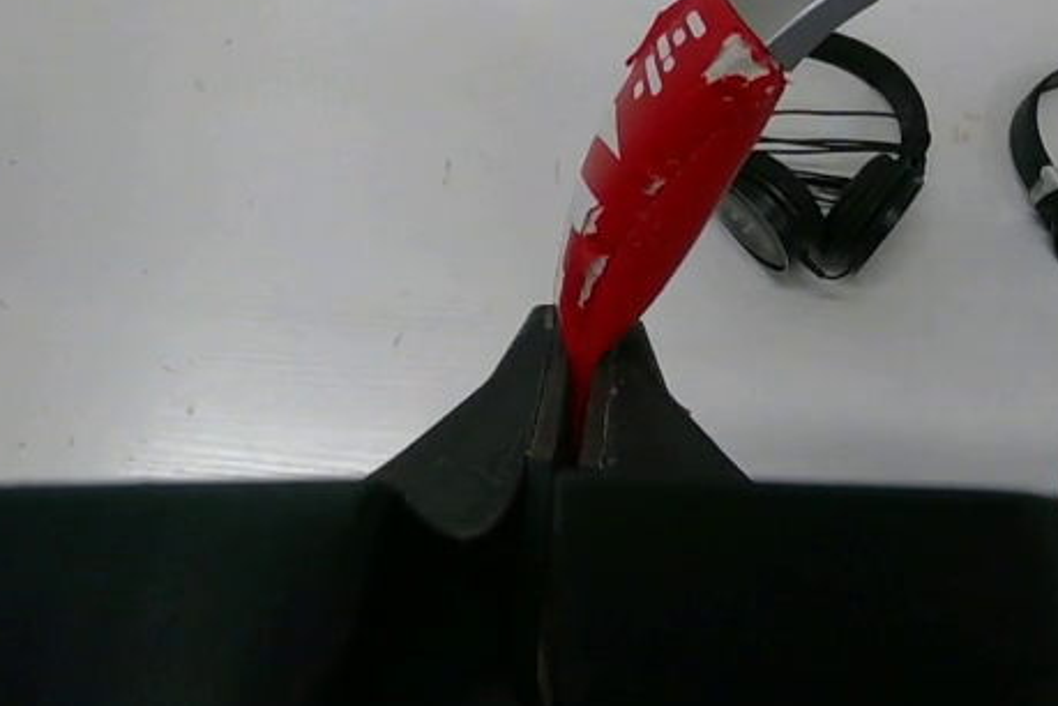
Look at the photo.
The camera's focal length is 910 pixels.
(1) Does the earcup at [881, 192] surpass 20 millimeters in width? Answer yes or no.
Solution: yes
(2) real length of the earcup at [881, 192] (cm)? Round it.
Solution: 7 centimeters
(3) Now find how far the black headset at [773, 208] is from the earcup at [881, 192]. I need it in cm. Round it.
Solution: 6 centimeters
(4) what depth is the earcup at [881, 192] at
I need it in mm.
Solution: 492 millimeters
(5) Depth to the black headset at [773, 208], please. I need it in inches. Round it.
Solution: 19 inches
